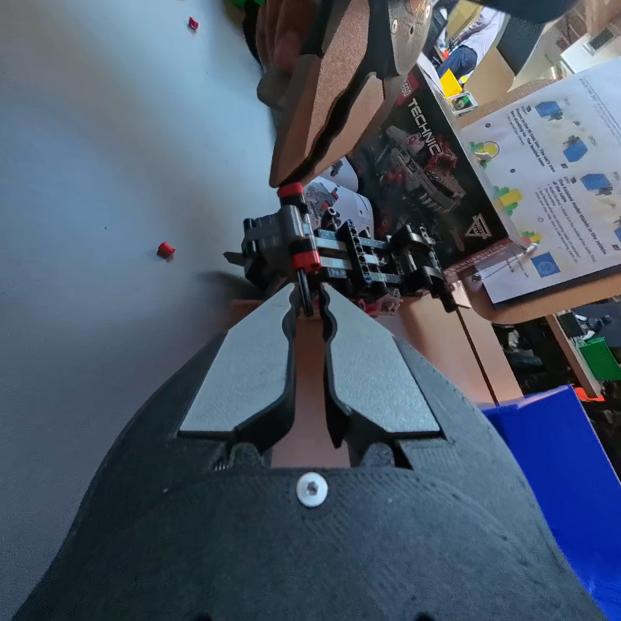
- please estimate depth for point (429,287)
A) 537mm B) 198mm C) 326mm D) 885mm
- B
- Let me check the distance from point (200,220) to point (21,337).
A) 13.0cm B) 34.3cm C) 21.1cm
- A
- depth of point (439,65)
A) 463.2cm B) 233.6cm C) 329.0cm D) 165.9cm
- B
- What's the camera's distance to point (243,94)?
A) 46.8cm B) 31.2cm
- B
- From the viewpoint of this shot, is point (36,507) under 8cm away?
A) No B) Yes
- A
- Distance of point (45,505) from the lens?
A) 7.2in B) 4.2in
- B
